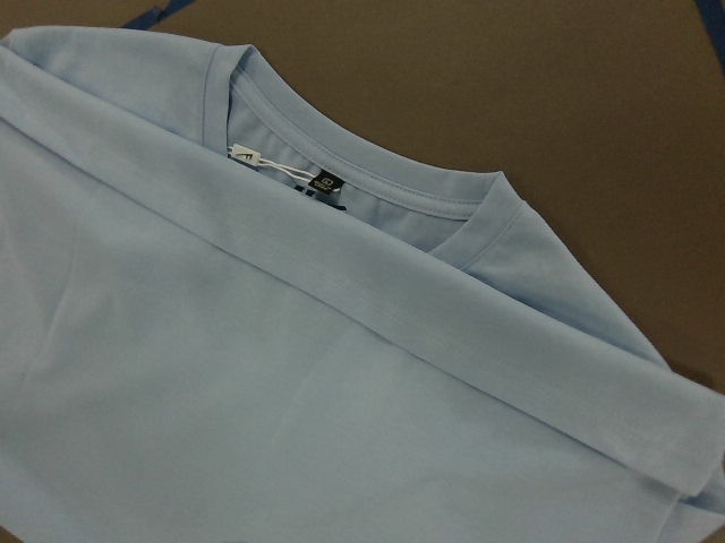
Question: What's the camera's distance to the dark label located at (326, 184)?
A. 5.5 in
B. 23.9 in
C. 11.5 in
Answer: C.

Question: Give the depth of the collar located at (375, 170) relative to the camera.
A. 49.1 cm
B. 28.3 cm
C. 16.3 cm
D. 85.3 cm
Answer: B.

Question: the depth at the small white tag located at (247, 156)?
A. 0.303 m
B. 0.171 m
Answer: A.

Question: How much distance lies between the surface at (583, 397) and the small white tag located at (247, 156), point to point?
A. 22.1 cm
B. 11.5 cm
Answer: A.

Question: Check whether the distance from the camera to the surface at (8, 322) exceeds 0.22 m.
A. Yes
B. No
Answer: A.

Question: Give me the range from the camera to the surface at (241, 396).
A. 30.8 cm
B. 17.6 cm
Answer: A.

